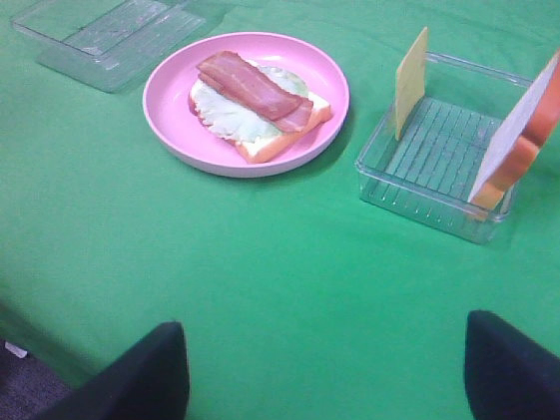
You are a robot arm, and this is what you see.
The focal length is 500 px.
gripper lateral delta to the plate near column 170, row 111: 14 centimeters to the left
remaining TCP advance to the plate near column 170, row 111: 42 centimeters
